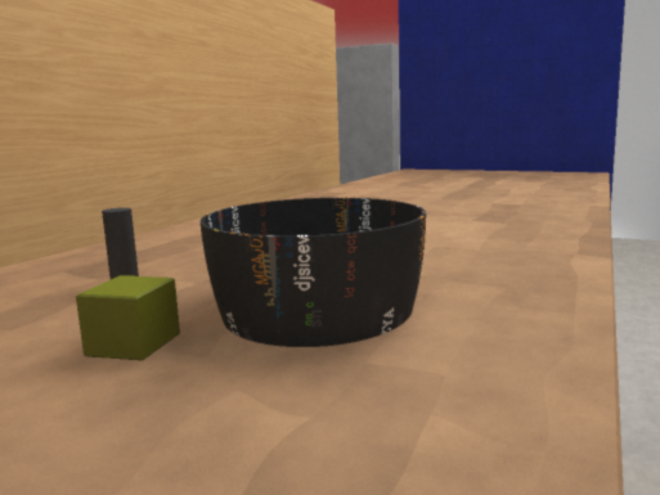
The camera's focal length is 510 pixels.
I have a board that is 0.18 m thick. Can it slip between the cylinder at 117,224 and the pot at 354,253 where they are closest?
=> no
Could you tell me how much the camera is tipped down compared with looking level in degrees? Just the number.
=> 13
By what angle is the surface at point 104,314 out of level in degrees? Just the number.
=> 90
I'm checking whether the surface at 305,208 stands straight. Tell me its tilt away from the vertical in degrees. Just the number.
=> 2
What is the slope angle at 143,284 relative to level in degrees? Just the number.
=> 1
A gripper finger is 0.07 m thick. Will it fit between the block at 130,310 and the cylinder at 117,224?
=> yes
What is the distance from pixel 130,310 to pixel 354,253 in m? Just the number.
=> 0.13
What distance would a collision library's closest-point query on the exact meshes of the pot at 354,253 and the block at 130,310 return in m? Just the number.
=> 0.02
